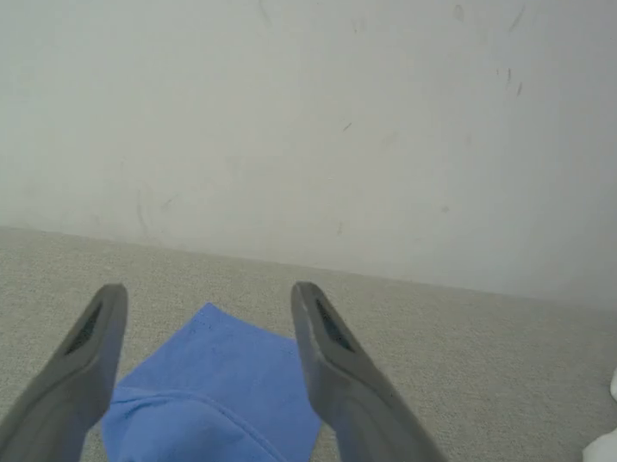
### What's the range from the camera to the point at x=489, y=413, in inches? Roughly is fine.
11 in

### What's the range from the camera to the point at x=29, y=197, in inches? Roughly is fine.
20 in

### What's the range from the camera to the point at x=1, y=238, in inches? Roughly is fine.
14 in

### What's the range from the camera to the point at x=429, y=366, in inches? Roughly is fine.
13 in

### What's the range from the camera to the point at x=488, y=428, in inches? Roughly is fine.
11 in

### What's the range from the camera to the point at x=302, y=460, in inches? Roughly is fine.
9 in

